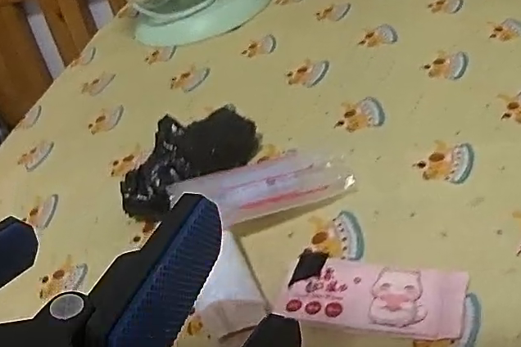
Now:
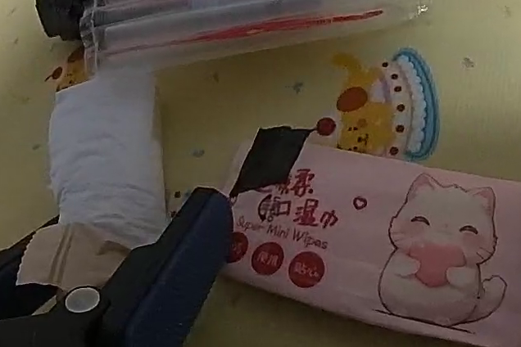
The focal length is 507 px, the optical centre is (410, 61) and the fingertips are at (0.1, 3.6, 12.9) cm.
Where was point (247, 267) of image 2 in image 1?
[302, 312]
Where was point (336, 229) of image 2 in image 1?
[346, 292]
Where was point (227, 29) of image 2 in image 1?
[251, 203]
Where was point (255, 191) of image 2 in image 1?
[303, 280]
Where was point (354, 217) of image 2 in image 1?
[354, 286]
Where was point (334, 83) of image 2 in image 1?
[309, 231]
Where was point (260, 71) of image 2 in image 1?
[270, 228]
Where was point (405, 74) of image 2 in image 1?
[344, 222]
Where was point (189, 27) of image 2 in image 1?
[231, 205]
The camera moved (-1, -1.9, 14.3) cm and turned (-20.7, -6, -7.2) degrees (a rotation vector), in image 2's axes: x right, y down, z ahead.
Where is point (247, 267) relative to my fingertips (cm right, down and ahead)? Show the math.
Same point in image 1: (302, 312)
Lens distortion: too large to triangulate
Depth by eye ≈ 10.7 cm
Right of the camera ≈ -3.8 cm
Down from the camera ≈ 4.8 cm
Offset = (right, down, depth) - fingertips = (-3.8, 4.8, 10.7) - (0.1, 3.6, 12.9) = (-3.9, 1.2, -2.2) cm
Would the fingertips close on that exact spot? maybe
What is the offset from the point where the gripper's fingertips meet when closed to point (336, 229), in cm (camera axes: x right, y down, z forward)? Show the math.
Same point in image 1: (346, 292)
Lens distortion: too large to triangulate
Depth by eye ≈ 11.0 cm
Right of the camera ≈ -1.7 cm
Down from the camera ≈ 3.8 cm
Offset = (right, down, depth) - fingertips = (-1.7, 3.8, 11.0) - (0.1, 3.6, 12.9) = (-1.8, 0.2, -1.9) cm
Would the fingertips close on that exact spot? yes
